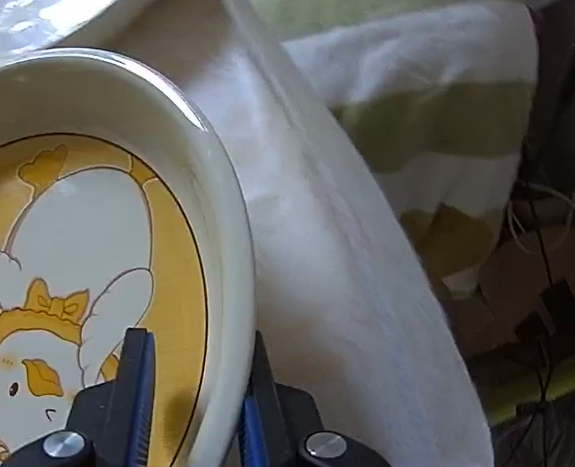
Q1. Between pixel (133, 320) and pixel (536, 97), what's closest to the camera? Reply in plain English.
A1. Looks like pixel (133, 320).

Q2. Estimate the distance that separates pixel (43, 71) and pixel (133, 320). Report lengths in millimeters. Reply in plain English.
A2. Looks like 88 mm.

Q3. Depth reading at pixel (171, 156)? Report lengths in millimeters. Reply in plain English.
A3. Roughly 142 mm.

